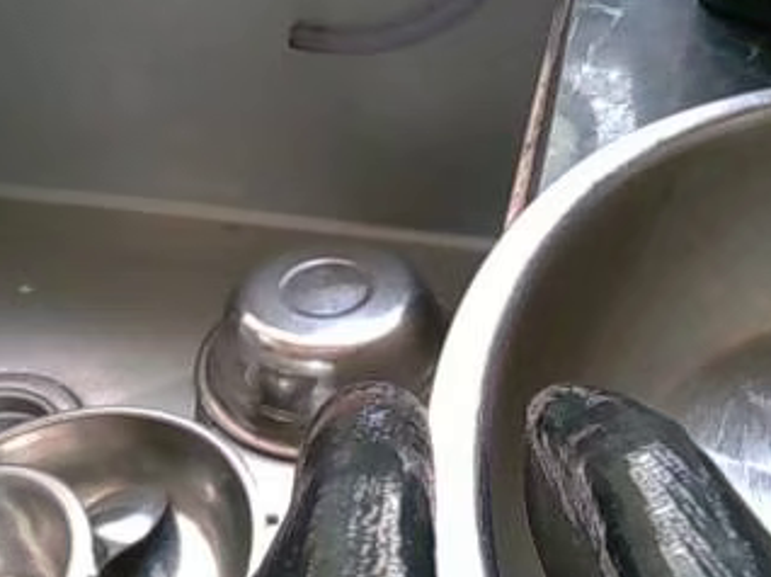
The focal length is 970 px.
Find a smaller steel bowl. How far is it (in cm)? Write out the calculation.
Position in the image: (318, 323)
Opposite edges: (196, 400), (425, 288)
Span in the image = sqrt((425 - 196)^2 + (400 - 288)^2) = 255 px
True span ≈ 13.1 cm
Distance = focal length * true span / span in the image = 970 * 13.1 / 255 = 49.8 cm
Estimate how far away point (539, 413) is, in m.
0.095
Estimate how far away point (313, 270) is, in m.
0.509
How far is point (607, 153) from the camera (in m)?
0.148
